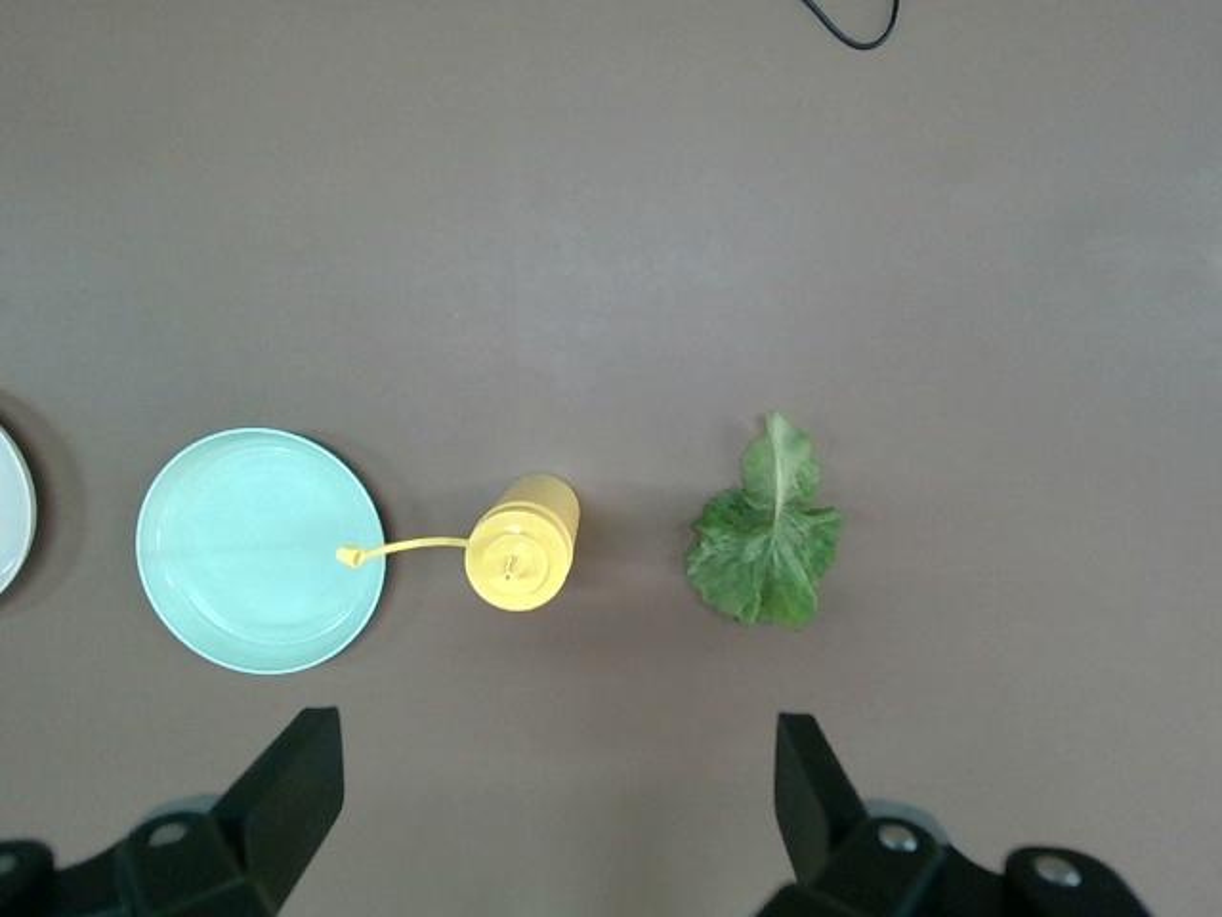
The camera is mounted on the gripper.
Operator: Does the green lettuce leaf at pixel (760, 553) have a width larger than 20 centimeters? Yes or no?
Robot: no
Operator: Give me the range from the camera to the mint-green plate at pixel (249, 514). No need to be exact. Tell me briefly.
Robot: Maybe 59 centimeters.
Operator: width check, the mint-green plate at pixel (249, 514) vs 47 centimeters: is it wider
Yes or no?
Robot: no
Operator: Where along the depth axis is the green lettuce leaf at pixel (760, 553), counting from the camera? No need to be exact. Answer in a sentence.
Robot: It's about 59 centimeters away.
